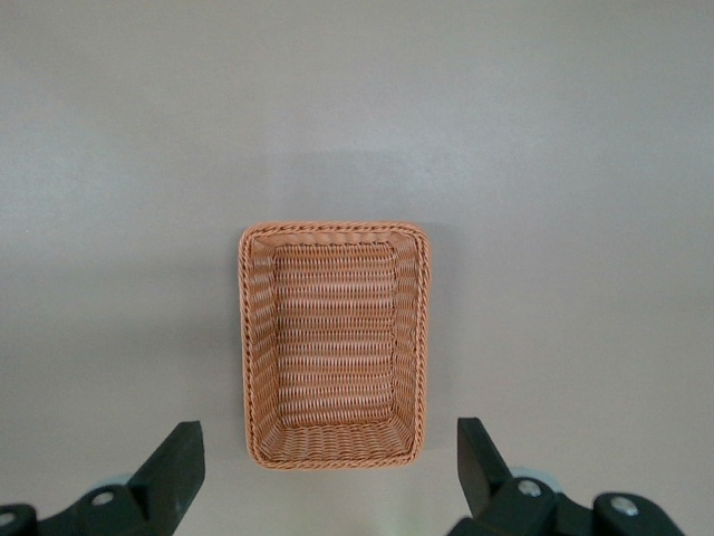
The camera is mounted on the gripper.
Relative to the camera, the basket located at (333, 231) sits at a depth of 545 mm.
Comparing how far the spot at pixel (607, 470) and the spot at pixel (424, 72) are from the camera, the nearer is the spot at pixel (424, 72).
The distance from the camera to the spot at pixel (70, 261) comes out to 593 mm.
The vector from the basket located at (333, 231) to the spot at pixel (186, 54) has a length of 303 mm.
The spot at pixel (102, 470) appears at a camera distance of 637 mm.
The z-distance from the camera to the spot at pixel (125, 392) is 622 mm.
